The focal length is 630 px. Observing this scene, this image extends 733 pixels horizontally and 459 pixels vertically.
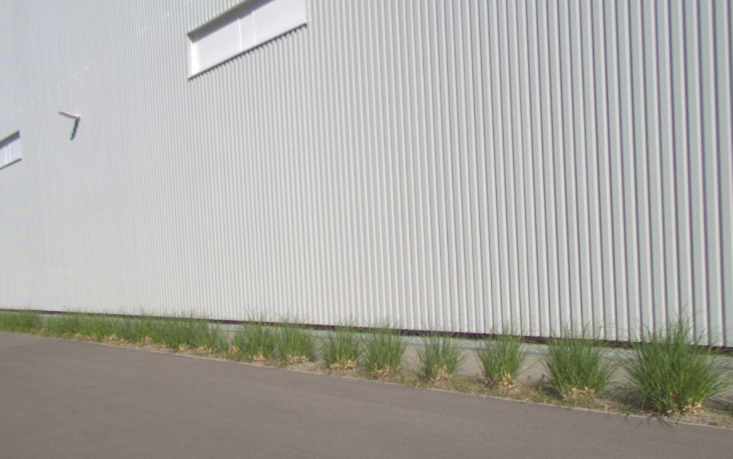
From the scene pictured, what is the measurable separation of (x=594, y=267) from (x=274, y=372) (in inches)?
169

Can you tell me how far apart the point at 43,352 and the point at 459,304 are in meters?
8.20

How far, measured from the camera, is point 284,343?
842 centimetres

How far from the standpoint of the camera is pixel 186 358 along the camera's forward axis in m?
9.82

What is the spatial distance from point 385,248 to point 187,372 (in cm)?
372

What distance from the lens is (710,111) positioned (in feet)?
23.2

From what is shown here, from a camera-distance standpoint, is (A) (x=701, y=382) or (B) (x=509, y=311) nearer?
(A) (x=701, y=382)

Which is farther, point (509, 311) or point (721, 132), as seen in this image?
point (509, 311)

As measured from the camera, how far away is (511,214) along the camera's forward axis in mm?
8754

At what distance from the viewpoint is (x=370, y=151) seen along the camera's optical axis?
1060 centimetres

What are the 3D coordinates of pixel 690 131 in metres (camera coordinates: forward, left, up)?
(7.21, -3.65, 1.06)

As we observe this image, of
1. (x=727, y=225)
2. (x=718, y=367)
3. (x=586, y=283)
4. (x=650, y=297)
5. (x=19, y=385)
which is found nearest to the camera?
(x=718, y=367)

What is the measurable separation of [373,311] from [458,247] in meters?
2.05

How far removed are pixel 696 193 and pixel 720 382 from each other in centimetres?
293

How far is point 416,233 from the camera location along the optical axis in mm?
9979

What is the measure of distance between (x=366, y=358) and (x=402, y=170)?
11.2 ft

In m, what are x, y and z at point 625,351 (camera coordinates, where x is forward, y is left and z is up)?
(5.31, -2.21, -1.01)

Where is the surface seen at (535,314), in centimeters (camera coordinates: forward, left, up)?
(849, -229, -112)

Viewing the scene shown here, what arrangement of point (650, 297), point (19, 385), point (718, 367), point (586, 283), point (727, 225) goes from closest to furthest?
1. point (718, 367)
2. point (727, 225)
3. point (650, 297)
4. point (586, 283)
5. point (19, 385)

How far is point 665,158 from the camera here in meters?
7.32

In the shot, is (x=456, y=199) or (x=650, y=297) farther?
(x=456, y=199)

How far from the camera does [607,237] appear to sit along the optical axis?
783 centimetres

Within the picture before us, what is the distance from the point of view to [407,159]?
10.0 m
